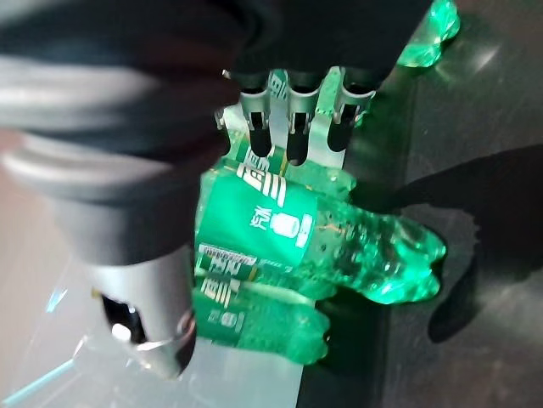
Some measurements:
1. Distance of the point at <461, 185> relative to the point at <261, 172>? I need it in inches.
Around 5.0 inches.
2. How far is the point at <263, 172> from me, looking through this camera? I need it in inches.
Roughly 5.7 inches from the viewpoint.
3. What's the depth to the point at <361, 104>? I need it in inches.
Looks like 5.3 inches.
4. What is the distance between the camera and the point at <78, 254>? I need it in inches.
2.5 inches.
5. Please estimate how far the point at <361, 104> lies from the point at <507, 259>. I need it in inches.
roughly 4.1 inches
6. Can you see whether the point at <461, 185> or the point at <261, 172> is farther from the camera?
The point at <461, 185>, by depth.
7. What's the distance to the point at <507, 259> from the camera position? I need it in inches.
About 5.2 inches from the camera.
